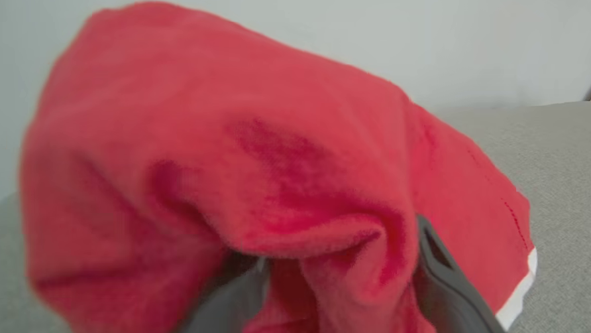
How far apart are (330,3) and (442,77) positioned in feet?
0.809

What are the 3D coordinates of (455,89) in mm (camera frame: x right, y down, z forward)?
(279, -138, 545)

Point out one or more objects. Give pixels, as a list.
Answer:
- red garment [220,170]

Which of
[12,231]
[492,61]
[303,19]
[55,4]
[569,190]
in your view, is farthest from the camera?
[492,61]

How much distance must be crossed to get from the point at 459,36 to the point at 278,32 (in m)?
0.292

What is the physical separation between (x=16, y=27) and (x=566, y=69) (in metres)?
0.929

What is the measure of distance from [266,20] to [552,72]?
66.7cm

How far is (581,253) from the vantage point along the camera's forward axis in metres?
0.168

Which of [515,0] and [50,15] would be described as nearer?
[50,15]

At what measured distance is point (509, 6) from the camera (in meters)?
0.481

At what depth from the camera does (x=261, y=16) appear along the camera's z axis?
357mm

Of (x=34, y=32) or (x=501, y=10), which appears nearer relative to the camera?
(x=34, y=32)

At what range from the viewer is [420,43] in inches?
18.01

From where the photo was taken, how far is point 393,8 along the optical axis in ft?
1.340

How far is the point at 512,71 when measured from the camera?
0.583m

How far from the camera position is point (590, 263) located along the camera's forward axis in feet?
0.532

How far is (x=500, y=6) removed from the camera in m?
0.474

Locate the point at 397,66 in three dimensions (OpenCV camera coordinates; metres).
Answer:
(0.148, -0.147, 0.466)
